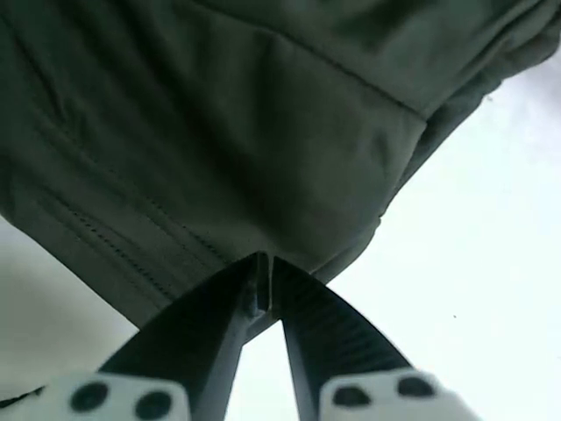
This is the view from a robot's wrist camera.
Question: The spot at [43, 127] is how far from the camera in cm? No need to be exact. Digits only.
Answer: 12

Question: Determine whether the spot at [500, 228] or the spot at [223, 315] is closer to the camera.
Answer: spot at [223, 315]

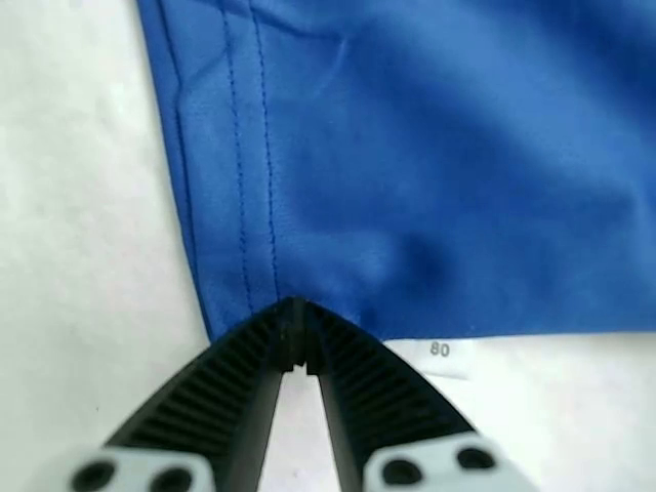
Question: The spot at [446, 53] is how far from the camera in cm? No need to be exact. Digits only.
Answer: 11

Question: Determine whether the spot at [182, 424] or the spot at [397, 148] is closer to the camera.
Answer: spot at [182, 424]

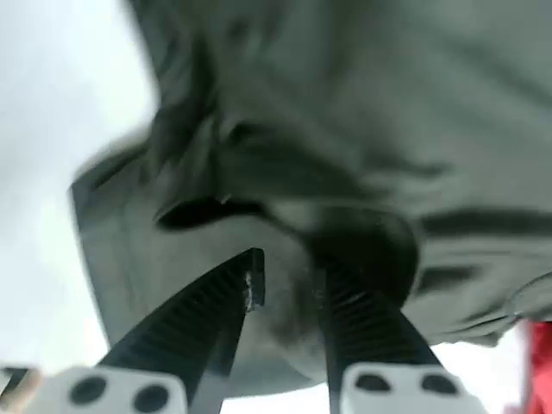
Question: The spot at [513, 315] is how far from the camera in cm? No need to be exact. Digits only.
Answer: 17

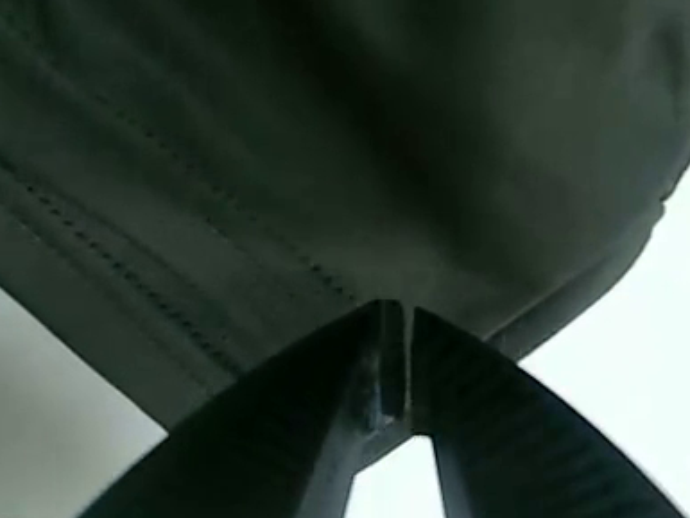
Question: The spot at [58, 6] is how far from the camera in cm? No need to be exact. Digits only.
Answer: 13

